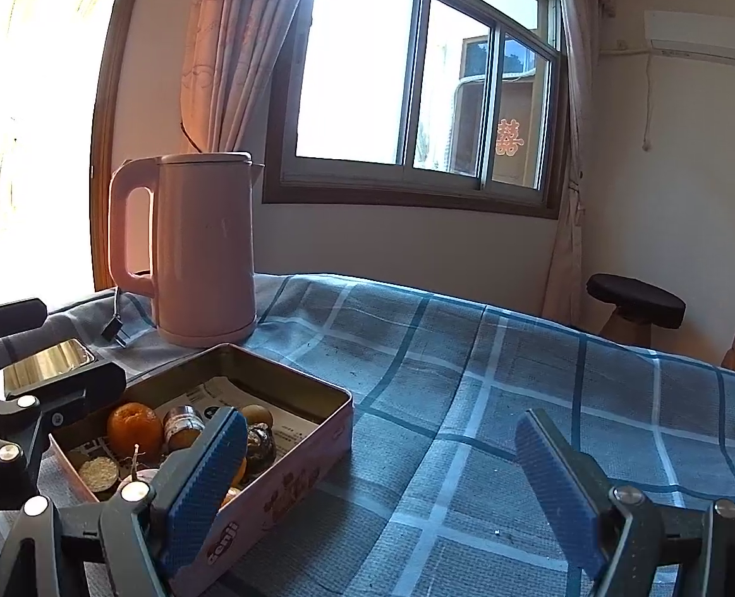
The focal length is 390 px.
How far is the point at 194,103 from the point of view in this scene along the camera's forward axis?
0.897m

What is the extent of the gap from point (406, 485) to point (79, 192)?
1.150 metres

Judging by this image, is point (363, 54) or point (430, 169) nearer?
point (363, 54)

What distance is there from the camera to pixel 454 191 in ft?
5.651

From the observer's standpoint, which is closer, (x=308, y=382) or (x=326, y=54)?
(x=308, y=382)

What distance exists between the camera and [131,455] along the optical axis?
227mm

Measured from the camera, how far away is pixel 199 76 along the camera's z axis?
0.861 meters

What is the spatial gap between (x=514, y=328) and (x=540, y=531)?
0.869ft

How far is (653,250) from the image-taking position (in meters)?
1.919

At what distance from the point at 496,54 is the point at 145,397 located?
2036 mm

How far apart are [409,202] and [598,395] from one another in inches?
49.14

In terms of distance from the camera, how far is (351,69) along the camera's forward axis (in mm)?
1285

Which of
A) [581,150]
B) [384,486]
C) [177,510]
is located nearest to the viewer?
[177,510]

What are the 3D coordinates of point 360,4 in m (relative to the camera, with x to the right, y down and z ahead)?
(-0.037, -1.146, 1.192)

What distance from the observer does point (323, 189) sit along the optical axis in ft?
4.219

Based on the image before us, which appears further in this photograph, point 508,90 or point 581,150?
point 581,150

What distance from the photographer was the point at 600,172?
2130 mm

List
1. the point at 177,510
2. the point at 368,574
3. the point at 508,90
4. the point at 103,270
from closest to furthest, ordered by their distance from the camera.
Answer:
the point at 177,510 → the point at 368,574 → the point at 103,270 → the point at 508,90

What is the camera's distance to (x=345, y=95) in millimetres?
1310

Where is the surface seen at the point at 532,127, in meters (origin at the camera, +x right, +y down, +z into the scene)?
(0.985, -1.039, 2.028)

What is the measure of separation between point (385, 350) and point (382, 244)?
3.568ft

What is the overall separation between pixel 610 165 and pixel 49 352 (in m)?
2.773

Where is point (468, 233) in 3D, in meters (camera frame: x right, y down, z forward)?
(0.475, -0.308, 1.771)
